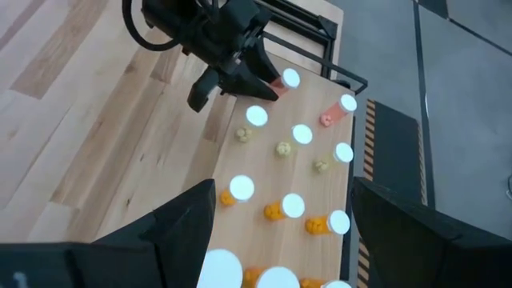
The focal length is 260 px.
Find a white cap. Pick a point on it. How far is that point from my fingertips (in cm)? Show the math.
Where the fingertips would meet: pixel (284, 189), depth ≈ 10.9 cm
White cap: pixel (278, 277), depth ≈ 24.3 cm
Ahead = object depth − fingertip depth = 24.3 − 10.9 = 13.4 cm
Right of the fingertips ≈ 0.8 cm
Down from the fingertips ≈ 10.6 cm
Total distance = √(ahead² + right² + down²) = √(13.4² + 0.8² + 10.6²) = 17.1 cm
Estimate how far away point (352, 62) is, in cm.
209.8
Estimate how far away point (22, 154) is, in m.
0.385
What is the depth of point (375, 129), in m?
1.928
